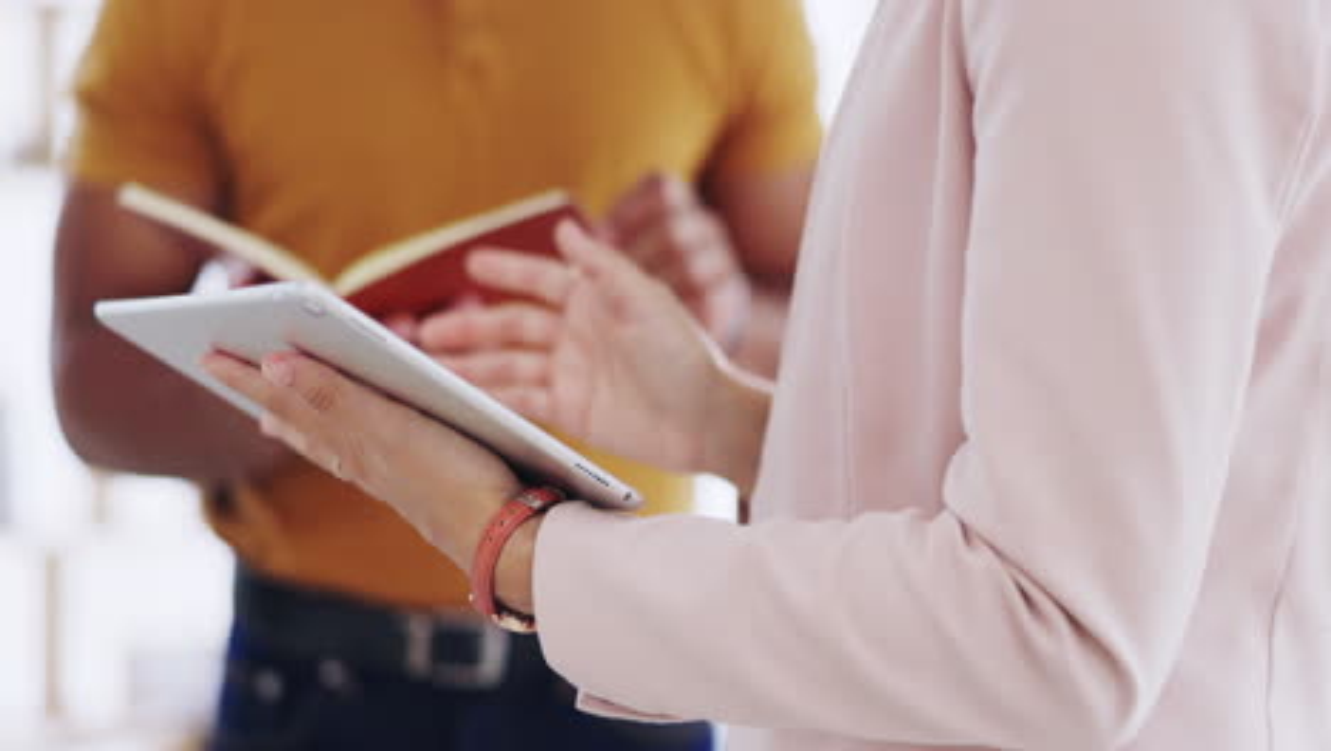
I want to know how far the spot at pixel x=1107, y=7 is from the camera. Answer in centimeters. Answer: 76.9cm
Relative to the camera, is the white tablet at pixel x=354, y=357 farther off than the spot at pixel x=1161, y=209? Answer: yes
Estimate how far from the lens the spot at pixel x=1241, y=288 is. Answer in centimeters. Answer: 77.6cm
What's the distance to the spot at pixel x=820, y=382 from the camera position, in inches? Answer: 34.8in
